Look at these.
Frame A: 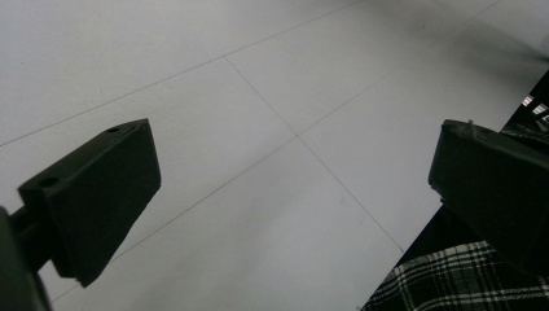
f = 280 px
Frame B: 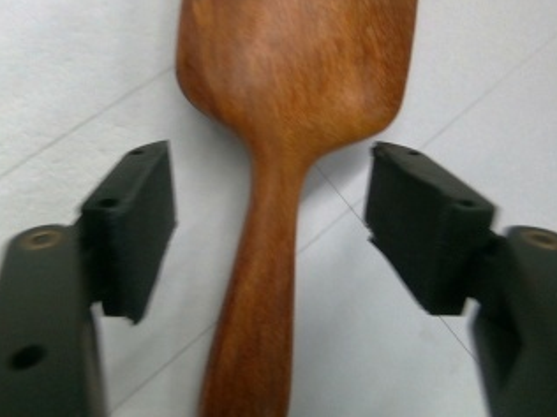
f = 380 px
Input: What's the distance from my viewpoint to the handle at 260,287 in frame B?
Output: Looks like 11.0 cm.
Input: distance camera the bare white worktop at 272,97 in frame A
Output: Its depth is about 22.3 cm.
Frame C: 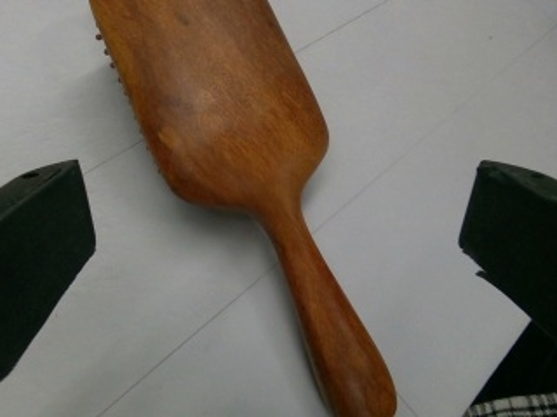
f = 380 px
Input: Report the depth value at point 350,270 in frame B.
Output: It's about 15.7 cm away.
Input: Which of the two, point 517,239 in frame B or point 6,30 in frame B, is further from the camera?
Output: Looks like point 6,30 in frame B.
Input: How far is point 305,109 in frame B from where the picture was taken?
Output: Depth: 12.0 cm.
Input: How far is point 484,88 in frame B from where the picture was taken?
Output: Estimated at 18.6 cm.
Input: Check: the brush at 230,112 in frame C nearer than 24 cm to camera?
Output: yes
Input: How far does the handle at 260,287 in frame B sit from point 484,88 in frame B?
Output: 14.9 cm or so.
